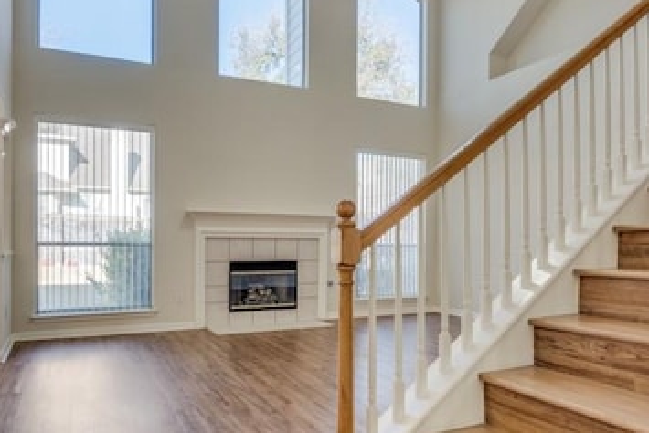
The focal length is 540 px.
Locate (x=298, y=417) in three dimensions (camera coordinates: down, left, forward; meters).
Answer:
(1.18, 0.14, 3.12)

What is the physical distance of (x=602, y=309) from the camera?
2125 millimetres

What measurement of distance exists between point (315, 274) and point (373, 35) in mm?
3330

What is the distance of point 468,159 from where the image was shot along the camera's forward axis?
1.97m

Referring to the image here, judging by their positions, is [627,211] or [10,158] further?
[10,158]

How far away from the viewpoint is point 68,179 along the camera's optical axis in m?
5.69

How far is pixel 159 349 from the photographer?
16.3 feet

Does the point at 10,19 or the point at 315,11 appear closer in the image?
the point at 10,19

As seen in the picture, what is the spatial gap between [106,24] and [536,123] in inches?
185

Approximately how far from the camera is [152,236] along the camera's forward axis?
594cm

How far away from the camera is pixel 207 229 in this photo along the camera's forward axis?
605cm

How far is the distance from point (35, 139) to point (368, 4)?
14.4 feet

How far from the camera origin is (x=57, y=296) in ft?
18.4

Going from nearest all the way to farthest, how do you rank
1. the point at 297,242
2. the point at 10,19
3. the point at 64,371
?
1. the point at 64,371
2. the point at 10,19
3. the point at 297,242

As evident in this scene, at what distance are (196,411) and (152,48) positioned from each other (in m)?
4.26

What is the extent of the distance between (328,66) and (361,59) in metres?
0.57

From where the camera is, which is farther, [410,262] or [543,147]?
[410,262]

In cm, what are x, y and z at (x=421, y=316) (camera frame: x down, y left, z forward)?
(38, -36, 196)

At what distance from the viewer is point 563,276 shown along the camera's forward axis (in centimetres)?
219

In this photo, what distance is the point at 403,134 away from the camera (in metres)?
7.34

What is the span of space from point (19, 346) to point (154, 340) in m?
1.18

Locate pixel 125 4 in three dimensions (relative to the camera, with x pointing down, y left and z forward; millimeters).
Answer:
(-2261, 2116, 6029)

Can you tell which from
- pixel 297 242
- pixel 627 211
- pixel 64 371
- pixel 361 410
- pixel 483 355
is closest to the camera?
pixel 483 355
